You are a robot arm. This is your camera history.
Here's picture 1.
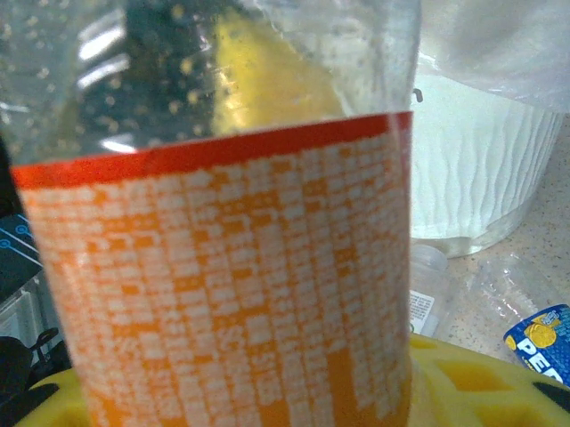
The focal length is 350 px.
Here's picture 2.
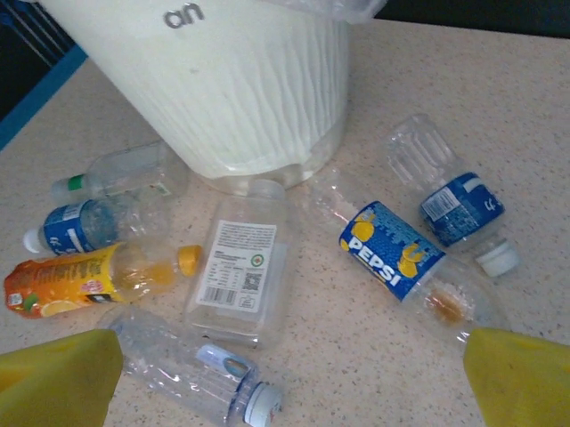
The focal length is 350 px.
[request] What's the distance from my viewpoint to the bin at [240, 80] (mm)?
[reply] It's 255 mm away.
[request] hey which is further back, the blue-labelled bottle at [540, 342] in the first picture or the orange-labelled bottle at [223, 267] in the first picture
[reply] It's the blue-labelled bottle.
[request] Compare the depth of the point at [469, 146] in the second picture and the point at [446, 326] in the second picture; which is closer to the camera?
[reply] I'd say the point at [446, 326] in the second picture.
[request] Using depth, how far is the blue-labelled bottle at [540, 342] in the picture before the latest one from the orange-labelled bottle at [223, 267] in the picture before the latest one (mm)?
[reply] It comes to 306 mm.
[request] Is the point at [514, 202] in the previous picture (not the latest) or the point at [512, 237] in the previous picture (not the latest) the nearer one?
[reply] The point at [514, 202] in the previous picture (not the latest) is closer.
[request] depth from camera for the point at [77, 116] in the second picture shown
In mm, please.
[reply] Roughly 555 mm.
